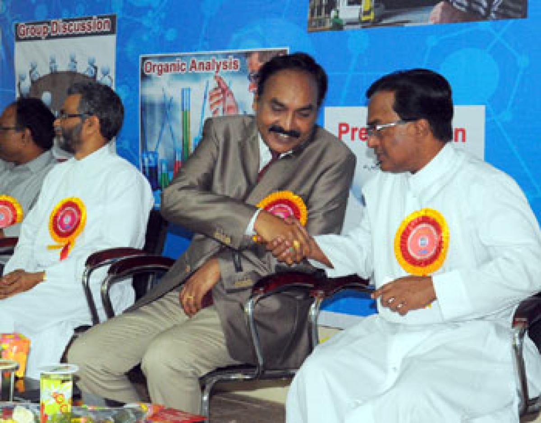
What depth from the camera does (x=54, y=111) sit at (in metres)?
5.73

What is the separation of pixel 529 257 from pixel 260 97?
1.40 m

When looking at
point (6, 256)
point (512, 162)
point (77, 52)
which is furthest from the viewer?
point (77, 52)

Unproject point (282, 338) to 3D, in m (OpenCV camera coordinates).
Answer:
(0.05, 0.50, 3.45)

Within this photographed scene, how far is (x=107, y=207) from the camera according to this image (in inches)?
163

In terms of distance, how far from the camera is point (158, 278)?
4953 mm

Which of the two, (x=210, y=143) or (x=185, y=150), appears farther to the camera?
(x=185, y=150)

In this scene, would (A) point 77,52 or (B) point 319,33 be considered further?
(A) point 77,52

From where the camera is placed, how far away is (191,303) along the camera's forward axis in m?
3.57

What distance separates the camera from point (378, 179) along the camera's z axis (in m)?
3.38

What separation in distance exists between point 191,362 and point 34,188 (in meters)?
2.09

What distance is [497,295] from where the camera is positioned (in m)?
2.87

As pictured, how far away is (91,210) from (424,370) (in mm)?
1989

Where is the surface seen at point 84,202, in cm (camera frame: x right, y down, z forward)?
(-90, -5, 425)

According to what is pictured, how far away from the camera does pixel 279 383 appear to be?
4211 mm

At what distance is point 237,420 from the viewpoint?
4.36 metres

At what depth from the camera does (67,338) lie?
4004 mm

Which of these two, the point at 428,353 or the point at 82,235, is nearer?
the point at 428,353

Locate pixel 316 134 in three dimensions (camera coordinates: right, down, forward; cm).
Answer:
(19, -33, 370)

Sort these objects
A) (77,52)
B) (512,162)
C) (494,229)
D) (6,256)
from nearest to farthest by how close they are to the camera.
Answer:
1. (494,229)
2. (512,162)
3. (6,256)
4. (77,52)

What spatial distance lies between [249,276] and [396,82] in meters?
0.98

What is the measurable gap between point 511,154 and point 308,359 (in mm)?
1374

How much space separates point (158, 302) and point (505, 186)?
1.58m
